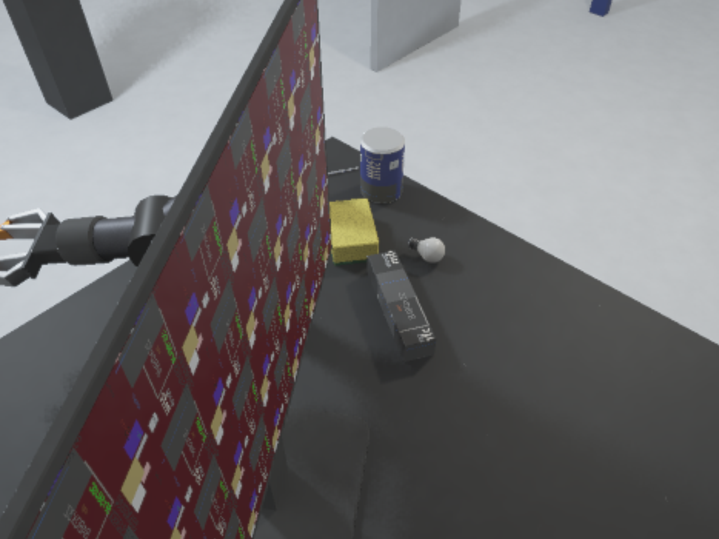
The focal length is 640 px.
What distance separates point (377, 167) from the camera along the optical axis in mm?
1050

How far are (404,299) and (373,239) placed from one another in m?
0.13

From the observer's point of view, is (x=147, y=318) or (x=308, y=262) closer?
(x=147, y=318)

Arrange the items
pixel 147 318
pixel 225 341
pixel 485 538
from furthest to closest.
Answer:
pixel 485 538 → pixel 225 341 → pixel 147 318

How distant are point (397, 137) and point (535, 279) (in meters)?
0.32

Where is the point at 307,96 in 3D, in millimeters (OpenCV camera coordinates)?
(-49, -164, 617)

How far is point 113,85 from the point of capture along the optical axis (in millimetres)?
2630

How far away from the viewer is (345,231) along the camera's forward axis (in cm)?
99.9

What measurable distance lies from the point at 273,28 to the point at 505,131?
2.02 m

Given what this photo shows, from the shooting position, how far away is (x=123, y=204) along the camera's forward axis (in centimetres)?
211.3

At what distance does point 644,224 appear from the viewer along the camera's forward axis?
2026 millimetres

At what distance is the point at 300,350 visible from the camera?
2.330ft

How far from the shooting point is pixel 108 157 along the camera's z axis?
7.513 ft

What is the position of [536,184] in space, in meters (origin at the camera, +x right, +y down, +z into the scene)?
(0.607, -0.292, 2.174)

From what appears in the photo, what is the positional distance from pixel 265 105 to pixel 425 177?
175.3 centimetres

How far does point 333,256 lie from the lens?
0.99 m

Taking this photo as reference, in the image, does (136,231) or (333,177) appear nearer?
(136,231)
